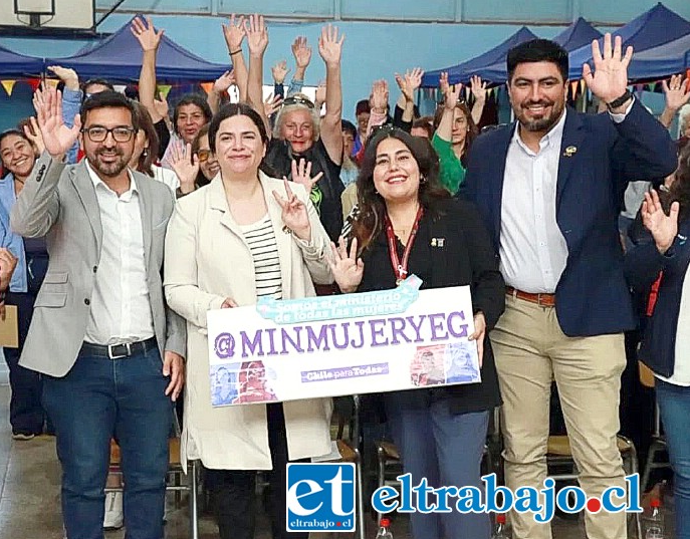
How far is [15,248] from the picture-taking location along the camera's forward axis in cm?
483

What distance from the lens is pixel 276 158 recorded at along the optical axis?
3.77 metres

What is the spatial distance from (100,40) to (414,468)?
319 inches

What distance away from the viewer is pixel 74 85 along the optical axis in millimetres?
4220

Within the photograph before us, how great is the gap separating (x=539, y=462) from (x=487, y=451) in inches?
23.8

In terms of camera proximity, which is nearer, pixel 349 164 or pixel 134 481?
pixel 134 481

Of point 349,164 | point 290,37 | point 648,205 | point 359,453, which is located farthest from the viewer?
point 290,37

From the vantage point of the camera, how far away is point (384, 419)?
3.15 m

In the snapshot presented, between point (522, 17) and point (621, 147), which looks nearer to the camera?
point (621, 147)

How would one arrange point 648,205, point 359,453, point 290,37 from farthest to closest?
1. point 290,37
2. point 359,453
3. point 648,205

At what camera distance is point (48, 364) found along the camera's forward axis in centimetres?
280

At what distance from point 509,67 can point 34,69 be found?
6.04 m

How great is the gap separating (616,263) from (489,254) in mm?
401

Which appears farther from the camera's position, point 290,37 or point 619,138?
point 290,37

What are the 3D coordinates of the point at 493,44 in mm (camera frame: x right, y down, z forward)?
(1603, -2426, 10570)

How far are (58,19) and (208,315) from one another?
7435 mm

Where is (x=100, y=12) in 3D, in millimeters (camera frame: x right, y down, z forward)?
(-2513, -2648, 10098)

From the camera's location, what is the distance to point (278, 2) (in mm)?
10283

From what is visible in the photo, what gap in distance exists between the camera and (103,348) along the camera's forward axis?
284 cm

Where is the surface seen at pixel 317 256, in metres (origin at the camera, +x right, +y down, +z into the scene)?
(-0.08, -0.04, 2.87)

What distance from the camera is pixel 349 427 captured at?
4480mm

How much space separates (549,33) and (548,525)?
8.33m

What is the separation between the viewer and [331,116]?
12.8ft
